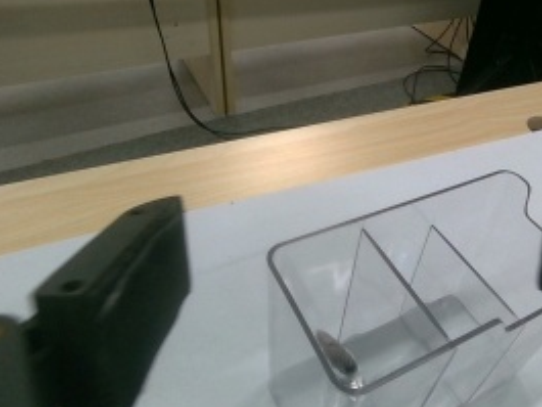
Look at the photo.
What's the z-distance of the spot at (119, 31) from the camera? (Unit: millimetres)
1251 millimetres

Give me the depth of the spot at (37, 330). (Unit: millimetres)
67 millimetres

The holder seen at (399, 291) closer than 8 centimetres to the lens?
Nope

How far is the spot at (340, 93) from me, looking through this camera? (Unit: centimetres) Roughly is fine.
174 centimetres

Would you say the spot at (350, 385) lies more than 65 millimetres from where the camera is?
Yep

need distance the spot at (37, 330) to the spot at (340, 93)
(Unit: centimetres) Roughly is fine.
176 centimetres

